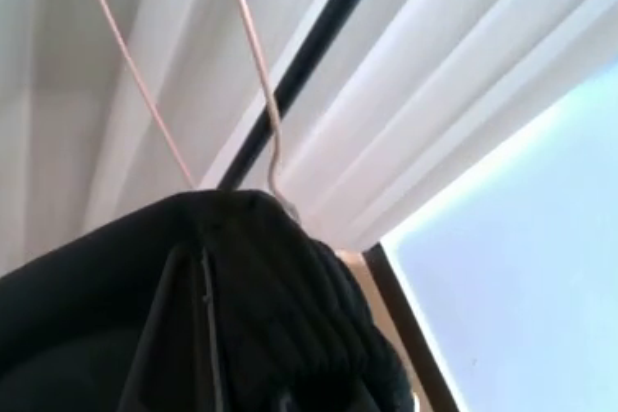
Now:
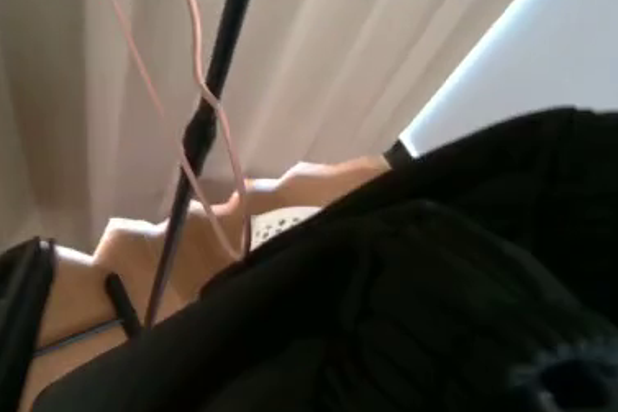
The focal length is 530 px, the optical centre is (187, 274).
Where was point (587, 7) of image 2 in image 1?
[568, 172]
